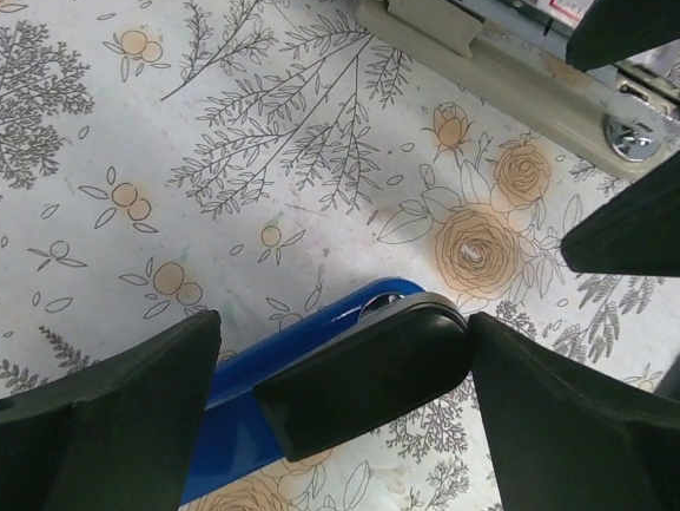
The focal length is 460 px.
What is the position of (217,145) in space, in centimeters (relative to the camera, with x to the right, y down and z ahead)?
(-4.9, -4.4, 18.6)

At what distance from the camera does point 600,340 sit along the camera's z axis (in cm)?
20.4

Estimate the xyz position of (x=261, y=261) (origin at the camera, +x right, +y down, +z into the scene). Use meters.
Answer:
(-0.032, 0.002, 0.186)

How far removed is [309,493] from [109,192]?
0.143 meters

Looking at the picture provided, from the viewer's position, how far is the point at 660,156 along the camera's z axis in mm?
204

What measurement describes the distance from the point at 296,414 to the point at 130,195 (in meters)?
0.110

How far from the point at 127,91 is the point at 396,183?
11.3cm

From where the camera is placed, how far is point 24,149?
0.176 m

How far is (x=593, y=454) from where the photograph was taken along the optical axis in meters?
0.072

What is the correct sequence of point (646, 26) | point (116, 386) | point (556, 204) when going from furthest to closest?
1. point (556, 204)
2. point (646, 26)
3. point (116, 386)

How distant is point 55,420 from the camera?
0.227 feet

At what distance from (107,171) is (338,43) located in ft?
0.353

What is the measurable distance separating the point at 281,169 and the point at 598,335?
0.160 metres

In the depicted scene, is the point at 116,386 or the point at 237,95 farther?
the point at 237,95

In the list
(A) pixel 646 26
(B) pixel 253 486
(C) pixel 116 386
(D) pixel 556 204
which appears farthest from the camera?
(D) pixel 556 204

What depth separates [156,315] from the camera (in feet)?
0.588

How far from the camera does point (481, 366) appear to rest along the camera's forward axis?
13.4 cm

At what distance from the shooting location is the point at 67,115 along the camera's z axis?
179 mm

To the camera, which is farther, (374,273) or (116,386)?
(374,273)

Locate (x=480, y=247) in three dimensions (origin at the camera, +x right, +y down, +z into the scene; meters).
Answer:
(0.061, -0.004, 0.199)

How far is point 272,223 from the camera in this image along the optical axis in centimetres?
18.7

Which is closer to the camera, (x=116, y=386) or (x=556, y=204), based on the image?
(x=116, y=386)

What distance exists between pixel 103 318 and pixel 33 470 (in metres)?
0.122
